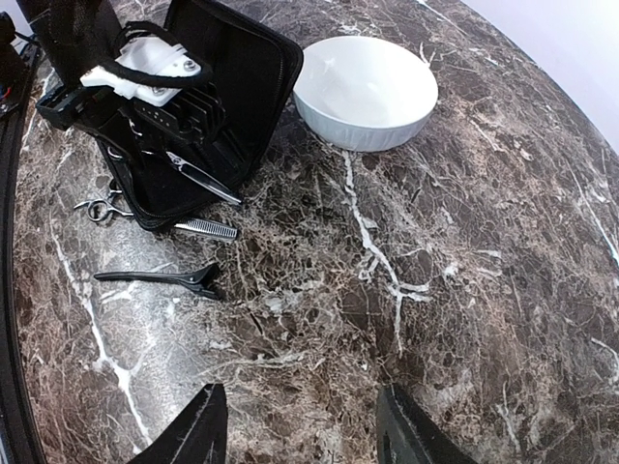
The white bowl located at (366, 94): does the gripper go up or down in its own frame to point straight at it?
Shift up.
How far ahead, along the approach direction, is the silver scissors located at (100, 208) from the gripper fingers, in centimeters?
Roughly 19.3 cm ahead of the tips.
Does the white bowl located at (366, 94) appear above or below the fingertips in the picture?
The white bowl located at (366, 94) appears above the fingertips in the picture.
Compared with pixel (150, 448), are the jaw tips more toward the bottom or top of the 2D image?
The jaw tips are closer to the top edge than pixel (150, 448).
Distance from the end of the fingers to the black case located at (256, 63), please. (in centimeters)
My estimate: 23.8 cm.
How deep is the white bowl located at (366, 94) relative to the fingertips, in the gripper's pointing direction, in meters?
I'd say 0.242 m.
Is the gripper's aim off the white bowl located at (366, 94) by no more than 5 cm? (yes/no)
No
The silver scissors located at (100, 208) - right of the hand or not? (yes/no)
No
